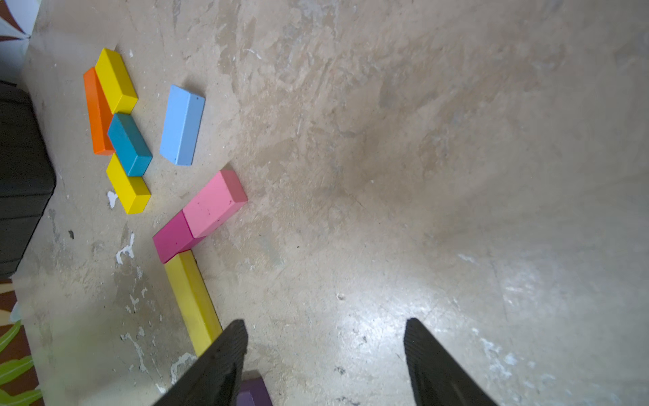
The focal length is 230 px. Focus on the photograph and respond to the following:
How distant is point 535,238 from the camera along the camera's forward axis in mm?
111

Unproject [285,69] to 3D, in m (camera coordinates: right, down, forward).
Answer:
(-0.027, -0.089, 0.164)

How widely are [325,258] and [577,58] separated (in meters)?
0.158

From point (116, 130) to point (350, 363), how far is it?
1.025 ft

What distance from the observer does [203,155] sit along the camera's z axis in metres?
0.209

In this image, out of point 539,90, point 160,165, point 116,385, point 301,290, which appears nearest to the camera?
point 539,90

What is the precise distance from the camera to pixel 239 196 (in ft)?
0.603

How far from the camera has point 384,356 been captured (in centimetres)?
15.0

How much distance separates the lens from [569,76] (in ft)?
0.330

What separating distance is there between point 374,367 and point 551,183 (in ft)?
0.464

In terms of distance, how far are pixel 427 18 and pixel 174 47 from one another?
22.1 cm

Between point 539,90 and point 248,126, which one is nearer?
point 539,90

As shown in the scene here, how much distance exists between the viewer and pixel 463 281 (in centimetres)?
12.6

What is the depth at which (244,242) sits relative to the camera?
196 mm

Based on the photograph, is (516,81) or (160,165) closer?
(516,81)

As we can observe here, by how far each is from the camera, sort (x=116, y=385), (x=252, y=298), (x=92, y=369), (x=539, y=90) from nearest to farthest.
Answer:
(x=539, y=90)
(x=252, y=298)
(x=116, y=385)
(x=92, y=369)

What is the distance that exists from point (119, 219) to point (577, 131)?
1.376 feet

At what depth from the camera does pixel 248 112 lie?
0.182 meters

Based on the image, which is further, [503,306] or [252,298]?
[252,298]

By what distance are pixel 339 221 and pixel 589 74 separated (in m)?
0.134

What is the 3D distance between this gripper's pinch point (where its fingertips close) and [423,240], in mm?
75

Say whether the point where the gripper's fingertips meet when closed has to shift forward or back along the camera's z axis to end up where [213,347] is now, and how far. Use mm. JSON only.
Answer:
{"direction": "back", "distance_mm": 18}

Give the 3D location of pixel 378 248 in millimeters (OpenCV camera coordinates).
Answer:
(36, 27, 145)

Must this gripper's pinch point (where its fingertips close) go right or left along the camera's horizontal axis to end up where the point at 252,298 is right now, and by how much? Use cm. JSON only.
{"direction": "left", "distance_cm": 6.1}

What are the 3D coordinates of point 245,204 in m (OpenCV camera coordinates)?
(-0.065, 0.002, 0.192)

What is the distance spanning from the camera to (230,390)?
0.271 feet

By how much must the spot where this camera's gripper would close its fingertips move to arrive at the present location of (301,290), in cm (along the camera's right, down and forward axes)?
(-1.7, 1.2, 7.9)
